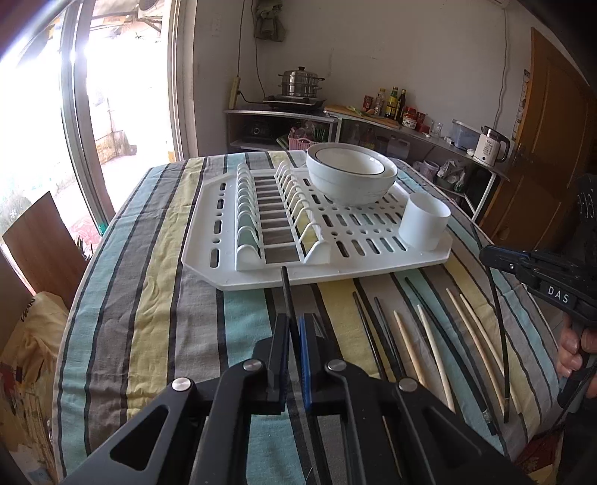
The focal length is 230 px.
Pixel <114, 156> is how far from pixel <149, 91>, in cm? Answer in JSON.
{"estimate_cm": 237.3}
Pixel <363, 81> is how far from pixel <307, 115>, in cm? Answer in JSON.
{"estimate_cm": 62.7}
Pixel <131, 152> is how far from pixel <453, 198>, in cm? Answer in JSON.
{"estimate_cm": 371.7}
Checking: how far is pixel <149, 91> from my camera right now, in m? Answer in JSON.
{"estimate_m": 0.973}
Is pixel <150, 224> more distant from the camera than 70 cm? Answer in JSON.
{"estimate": false}
